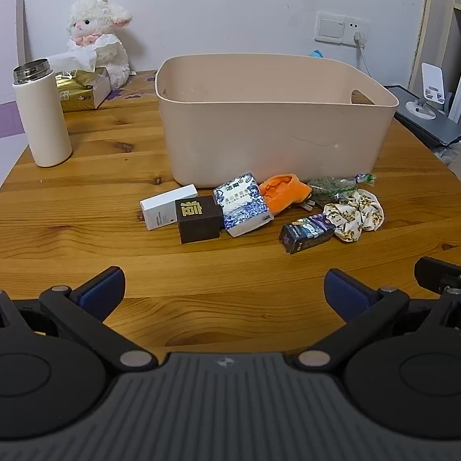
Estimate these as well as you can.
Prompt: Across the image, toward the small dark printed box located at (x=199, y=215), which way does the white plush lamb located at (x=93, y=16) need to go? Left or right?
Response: right

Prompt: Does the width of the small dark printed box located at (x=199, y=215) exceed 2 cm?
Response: yep

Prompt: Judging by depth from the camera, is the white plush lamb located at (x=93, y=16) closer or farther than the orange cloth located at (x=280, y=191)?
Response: farther

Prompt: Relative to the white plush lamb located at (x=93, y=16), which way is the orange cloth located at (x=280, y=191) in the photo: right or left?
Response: right

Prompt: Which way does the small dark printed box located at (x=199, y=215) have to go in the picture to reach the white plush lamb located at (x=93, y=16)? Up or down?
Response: up

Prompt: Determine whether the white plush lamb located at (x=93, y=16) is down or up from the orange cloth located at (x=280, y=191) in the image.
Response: up

